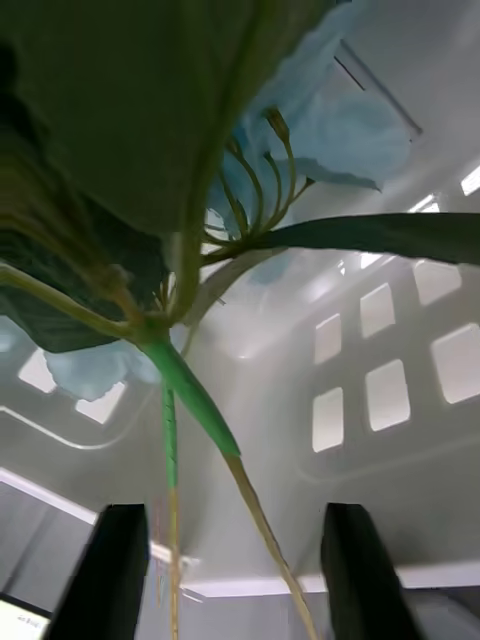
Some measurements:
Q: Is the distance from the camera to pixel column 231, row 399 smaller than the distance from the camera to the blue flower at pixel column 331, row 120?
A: no
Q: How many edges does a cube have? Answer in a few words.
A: Twelve edges
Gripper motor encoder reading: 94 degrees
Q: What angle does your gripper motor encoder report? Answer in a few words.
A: 94 degrees
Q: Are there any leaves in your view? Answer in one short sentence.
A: Yes, there are dark green leaves in view.
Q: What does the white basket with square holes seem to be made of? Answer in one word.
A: Plastic
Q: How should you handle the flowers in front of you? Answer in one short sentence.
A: Grip them gently by the stems so the petals and leaves don't get crushed.
